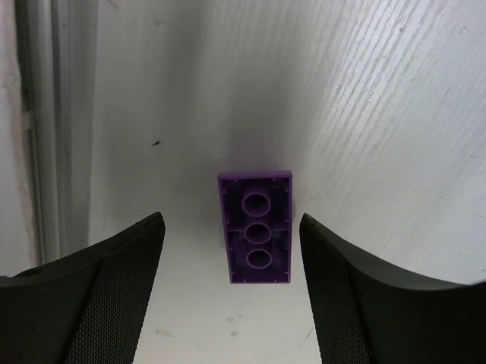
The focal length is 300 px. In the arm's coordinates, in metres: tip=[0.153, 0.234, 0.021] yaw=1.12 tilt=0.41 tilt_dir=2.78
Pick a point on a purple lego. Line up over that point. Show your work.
Purple lego: pixel (255, 197)
Spot straight below the gripper: (230, 219)
Offset right in the picture: about 0.012 m
Offset up in the picture: about 0.016 m
Picture right, in the arm's axes = (cos(yaw), sin(yaw)) = (cos(1.12), sin(1.12)) = (0.436, 0.900)
Picture up, in the arm's axes = (-sin(yaw), cos(yaw)) = (-0.900, 0.436)
Move = offset right * picture right + offset up * picture up = 0.012 * (0.436, 0.900) + 0.016 * (-0.900, 0.436) = (-0.009, 0.018) m
Target = tip + move = (0.153, 0.234) + (-0.009, 0.018) = (0.144, 0.252) m
Distance to move = sqrt((-0.009)^2 + 0.018^2) = 0.02012 m
Lined up before the move (within 0.02 m)? 0.02012 >= 0.02, so no
